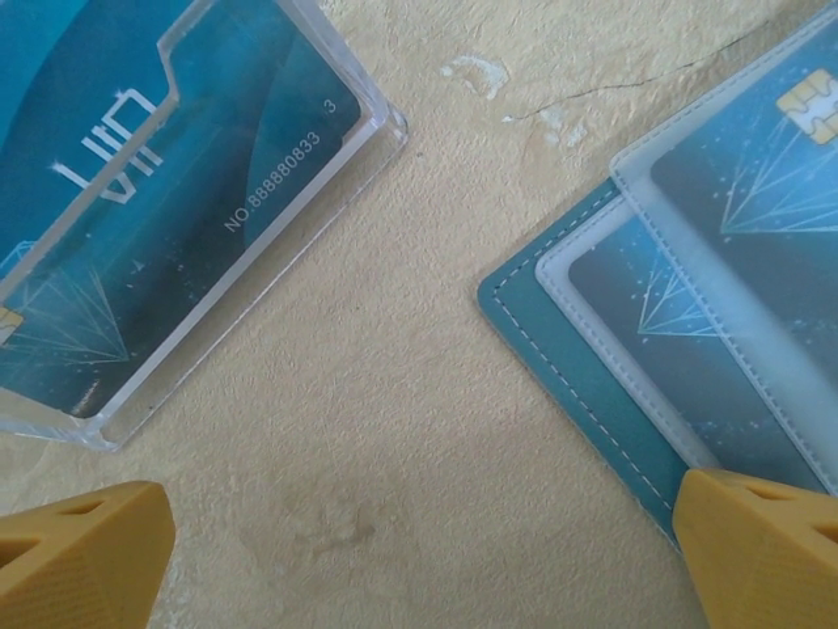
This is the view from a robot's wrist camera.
- Report the depth value at the card @ (609, 278).
- 4 inches
- Lateral offset direction of the card @ (609, 278) relative to the TCP: left or right?
- right
